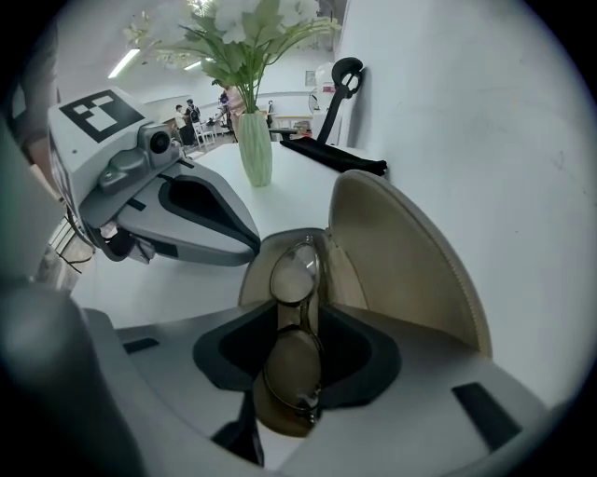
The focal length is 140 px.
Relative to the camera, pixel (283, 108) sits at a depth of 3.590 m.
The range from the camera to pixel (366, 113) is 0.435 m.
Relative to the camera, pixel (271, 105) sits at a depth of 3.590 m.
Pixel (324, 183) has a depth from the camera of 0.264 m.
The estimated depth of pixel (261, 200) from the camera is 0.220 m.
